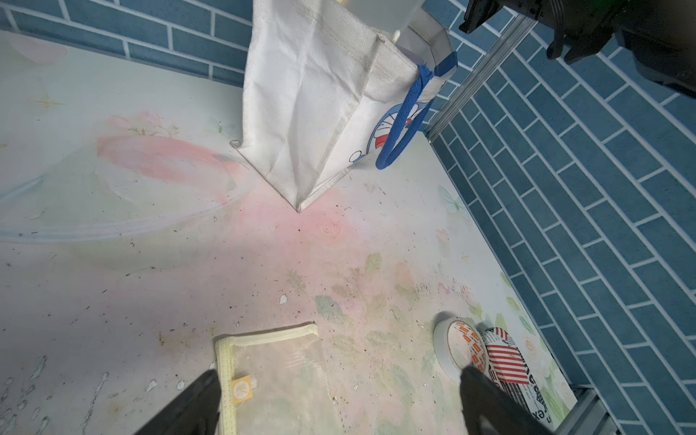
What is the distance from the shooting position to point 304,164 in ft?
1.179

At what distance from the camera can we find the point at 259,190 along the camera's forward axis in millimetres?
379

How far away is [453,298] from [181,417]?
18.99 inches

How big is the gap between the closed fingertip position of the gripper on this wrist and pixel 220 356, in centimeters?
21.4

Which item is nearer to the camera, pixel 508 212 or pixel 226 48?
pixel 226 48

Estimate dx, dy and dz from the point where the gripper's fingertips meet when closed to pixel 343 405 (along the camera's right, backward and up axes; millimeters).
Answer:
(4, -196, -142)

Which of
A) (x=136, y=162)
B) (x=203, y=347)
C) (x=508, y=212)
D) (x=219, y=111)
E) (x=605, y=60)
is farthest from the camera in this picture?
(x=508, y=212)

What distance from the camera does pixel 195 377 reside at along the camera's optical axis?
9.54 inches

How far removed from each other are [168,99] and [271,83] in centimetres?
19.9

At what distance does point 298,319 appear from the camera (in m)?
0.315

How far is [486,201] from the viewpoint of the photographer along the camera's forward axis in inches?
27.70

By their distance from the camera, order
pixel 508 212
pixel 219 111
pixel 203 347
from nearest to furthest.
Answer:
pixel 203 347, pixel 219 111, pixel 508 212

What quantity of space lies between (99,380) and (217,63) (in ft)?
1.577

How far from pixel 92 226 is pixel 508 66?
2.902 ft

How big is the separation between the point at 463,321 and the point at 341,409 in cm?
25.1

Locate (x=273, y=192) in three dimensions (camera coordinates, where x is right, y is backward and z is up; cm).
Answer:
(-10.8, -38.9, 5.9)

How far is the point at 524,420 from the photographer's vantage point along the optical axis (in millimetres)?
65

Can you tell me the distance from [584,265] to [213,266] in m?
0.734

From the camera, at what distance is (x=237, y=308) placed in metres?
0.289

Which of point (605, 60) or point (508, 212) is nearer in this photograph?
point (605, 60)

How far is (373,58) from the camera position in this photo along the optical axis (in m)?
0.237

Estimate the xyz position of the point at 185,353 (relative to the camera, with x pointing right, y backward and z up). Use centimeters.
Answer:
(-15.7, -24.7, -11.4)

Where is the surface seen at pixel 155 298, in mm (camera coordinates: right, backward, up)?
(-195, -258, -64)

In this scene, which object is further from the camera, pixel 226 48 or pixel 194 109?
pixel 226 48

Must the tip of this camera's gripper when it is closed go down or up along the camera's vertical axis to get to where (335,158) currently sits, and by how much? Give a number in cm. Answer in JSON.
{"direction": "up", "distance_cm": 15.0}

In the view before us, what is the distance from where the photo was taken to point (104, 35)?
37.5 centimetres

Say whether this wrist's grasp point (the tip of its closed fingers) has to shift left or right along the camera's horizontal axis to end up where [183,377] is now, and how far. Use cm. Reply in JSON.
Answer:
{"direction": "left", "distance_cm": 15.3}
